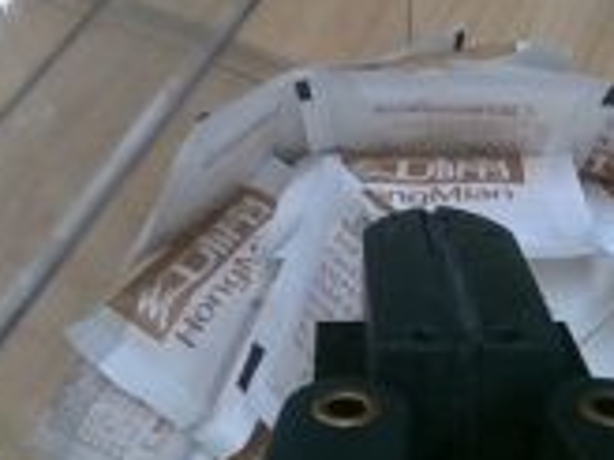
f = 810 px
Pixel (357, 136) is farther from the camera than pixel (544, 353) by eleven centimetres.
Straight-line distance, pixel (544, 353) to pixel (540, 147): eleven centimetres.
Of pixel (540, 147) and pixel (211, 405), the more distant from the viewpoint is pixel (540, 147).
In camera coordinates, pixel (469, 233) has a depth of eleven centimetres.
